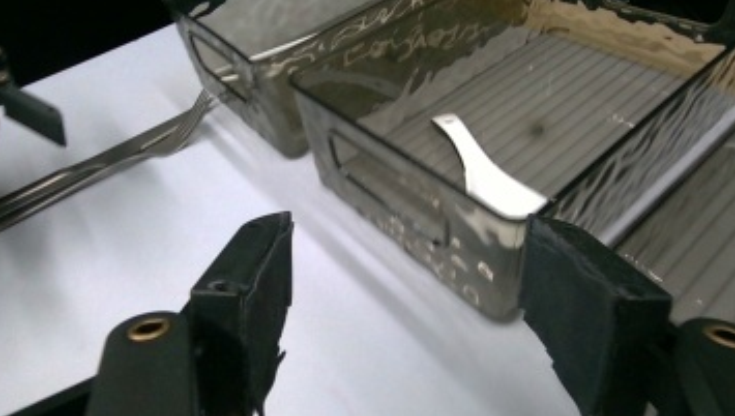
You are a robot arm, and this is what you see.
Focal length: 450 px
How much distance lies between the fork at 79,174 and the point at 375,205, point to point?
About 9.4 inches.

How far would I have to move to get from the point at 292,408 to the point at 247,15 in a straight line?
About 12.9 inches.

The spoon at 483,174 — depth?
About 10.5 inches.

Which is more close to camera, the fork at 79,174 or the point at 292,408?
The point at 292,408.

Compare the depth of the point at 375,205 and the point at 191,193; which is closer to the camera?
The point at 375,205.

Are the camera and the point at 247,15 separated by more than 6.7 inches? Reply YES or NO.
YES.

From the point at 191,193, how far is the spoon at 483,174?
About 7.6 inches.

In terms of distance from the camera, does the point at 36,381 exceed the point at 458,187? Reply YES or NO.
YES.

